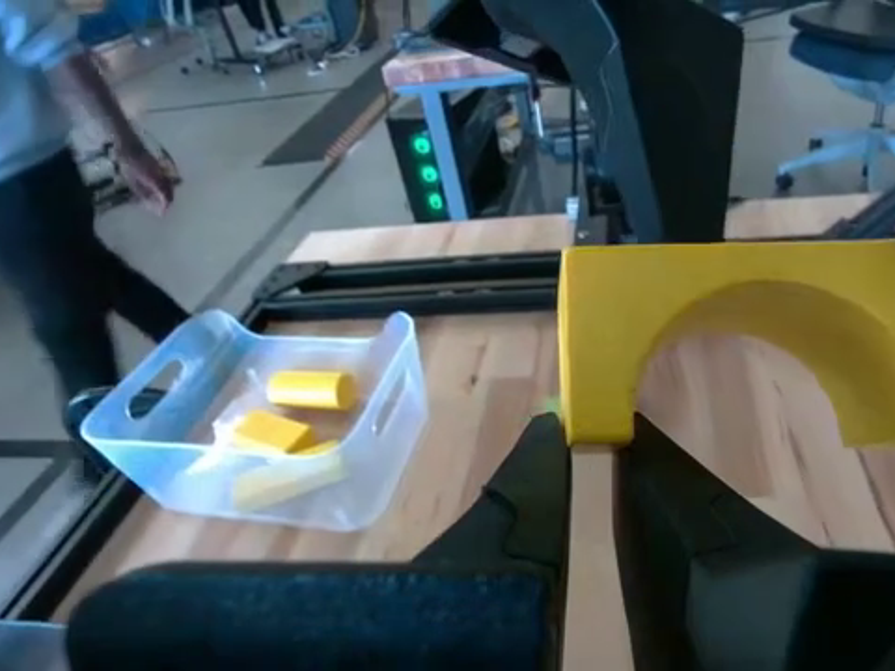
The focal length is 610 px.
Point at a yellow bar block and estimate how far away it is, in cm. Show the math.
Location: (321, 390)
Endpoints: (267, 390), (357, 390)
Size in pixels = 357 - 267 = 90 px
Real size ≈ 7.2 cm
Distance from the camera = focal length · real size / size in pixels = 610 · 7.2 / 90 = 48.8 cm
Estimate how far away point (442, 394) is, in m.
0.475
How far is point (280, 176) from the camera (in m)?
3.373
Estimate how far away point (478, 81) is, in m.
1.434
